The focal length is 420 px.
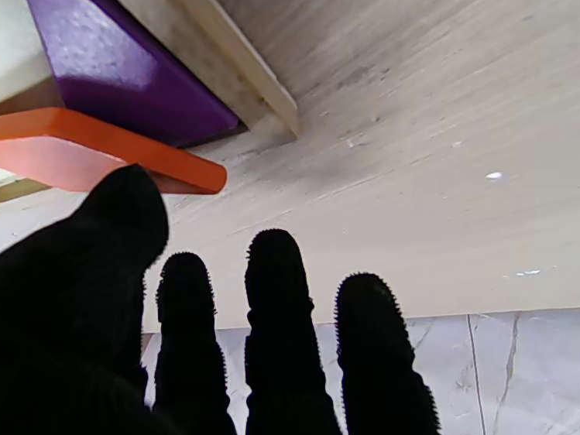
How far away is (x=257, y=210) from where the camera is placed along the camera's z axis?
19.7cm

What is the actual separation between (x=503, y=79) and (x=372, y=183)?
61mm

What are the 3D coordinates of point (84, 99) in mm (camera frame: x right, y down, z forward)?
(-54, -31, 103)

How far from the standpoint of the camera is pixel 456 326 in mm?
449

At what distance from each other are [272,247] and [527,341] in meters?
0.347

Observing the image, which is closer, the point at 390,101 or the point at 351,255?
the point at 390,101

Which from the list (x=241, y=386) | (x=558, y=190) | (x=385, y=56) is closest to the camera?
(x=385, y=56)

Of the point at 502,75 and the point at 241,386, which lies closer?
the point at 502,75

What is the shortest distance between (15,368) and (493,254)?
0.230 m

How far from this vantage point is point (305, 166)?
15.8 centimetres

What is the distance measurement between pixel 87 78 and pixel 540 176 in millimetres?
148

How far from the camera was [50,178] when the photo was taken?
0.401 feet

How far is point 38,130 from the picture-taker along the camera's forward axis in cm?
10.1

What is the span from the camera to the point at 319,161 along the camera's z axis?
0.155 m

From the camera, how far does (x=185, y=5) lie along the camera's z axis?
0.081 metres

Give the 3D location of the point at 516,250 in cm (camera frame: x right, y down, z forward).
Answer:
(10.5, 1.5, 22.9)

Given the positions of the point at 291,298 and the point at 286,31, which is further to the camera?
the point at 291,298

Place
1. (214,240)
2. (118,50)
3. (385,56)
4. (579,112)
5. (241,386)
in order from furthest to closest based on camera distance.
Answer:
(241,386)
(214,240)
(579,112)
(385,56)
(118,50)

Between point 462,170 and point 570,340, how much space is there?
30.4cm

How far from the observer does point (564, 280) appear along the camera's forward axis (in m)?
0.270

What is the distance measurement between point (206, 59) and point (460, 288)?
25.3 centimetres

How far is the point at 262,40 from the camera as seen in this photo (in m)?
0.101

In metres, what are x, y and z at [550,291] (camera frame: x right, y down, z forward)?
(0.152, 0.044, 0.291)
